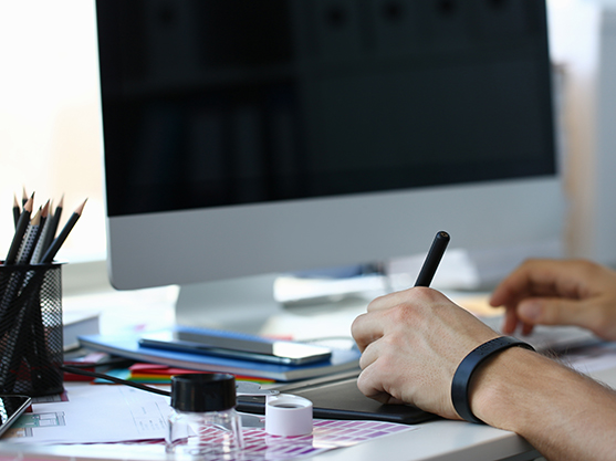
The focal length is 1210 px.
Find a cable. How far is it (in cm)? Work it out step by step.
Location: (114, 379)
Endpoints: (61, 366), (170, 394)
Size in pixels = √((170 - 61)² + (394 - 366)²) = 113 px
Real size ≈ 9.0 cm
Depth = focal length × real size / size in pixels = 1210 × 9.0 / 113 = 96.4 cm
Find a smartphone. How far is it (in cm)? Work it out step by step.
Location: (237, 348)
Endpoints: (139, 339), (330, 357)
Size in pixels = √((330 - 139)² + (357 - 339)²) = 192 px
Real size ≈ 15.8 cm
Depth = focal length × real size / size in pixels = 1210 × 15.8 / 192 = 99.6 cm
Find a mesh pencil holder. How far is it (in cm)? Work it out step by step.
Location: (10, 329)
Endpoints: (8, 265), (12, 393)
Size in pixels = √((12 - 8)² + (393 - 265)²) = 128 px
Real size ≈ 9.7 cm
Depth = focal length × real size / size in pixels = 1210 × 9.7 / 128 = 91.7 cm
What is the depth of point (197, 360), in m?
0.985
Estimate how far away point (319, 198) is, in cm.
115.7
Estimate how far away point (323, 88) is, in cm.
117.0
